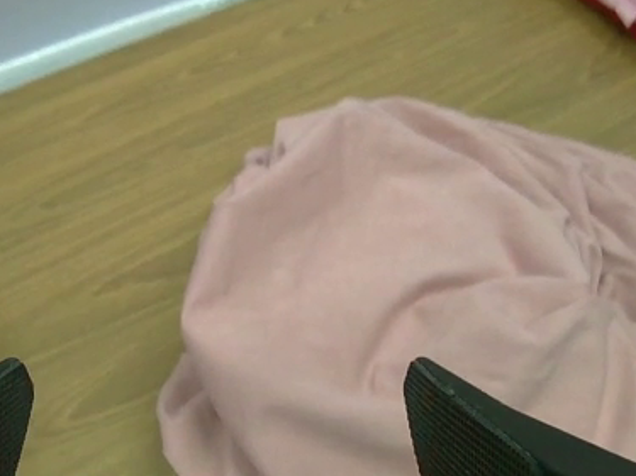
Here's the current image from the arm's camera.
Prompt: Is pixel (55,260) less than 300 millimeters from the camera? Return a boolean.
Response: False

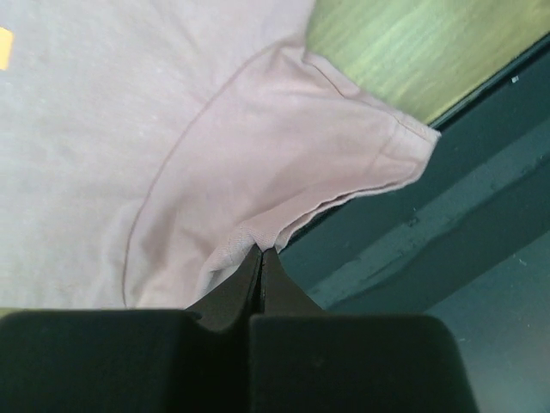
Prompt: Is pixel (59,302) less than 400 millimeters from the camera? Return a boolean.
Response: True

